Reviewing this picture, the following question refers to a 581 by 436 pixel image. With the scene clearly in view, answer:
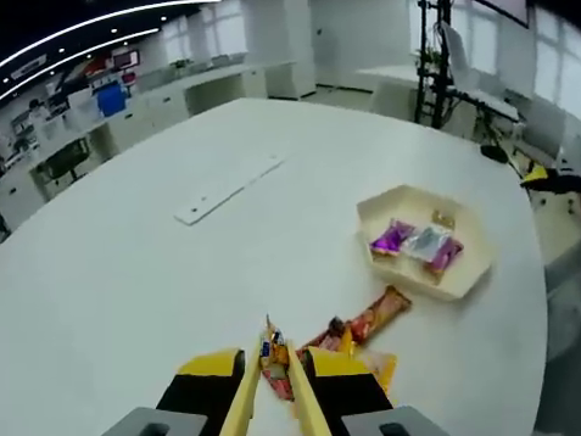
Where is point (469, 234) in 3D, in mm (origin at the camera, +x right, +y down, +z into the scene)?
(280, 19, 330)

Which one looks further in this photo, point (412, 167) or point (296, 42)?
point (296, 42)

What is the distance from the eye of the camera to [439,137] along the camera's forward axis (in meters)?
0.678

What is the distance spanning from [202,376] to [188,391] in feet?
0.033

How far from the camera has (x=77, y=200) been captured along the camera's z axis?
54.3 centimetres

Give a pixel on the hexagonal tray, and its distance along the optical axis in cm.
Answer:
(453,279), 28.1 cm

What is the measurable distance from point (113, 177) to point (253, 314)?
24.78 inches

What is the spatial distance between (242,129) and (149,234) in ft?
1.591

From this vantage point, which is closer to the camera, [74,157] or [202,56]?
[74,157]

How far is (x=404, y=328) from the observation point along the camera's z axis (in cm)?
24.5

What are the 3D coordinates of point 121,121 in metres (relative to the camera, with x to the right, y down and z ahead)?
(-1.396, -0.857, 1.717)

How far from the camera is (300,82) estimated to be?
406.1 cm

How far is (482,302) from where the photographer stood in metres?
0.252

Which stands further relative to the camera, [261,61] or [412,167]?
[261,61]

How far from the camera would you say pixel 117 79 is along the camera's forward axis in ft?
12.577

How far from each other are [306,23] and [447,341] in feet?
16.008

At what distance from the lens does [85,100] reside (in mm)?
1467

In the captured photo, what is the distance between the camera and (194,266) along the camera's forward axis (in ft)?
1.104

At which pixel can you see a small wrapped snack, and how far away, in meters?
(278, 365), 0.101 meters
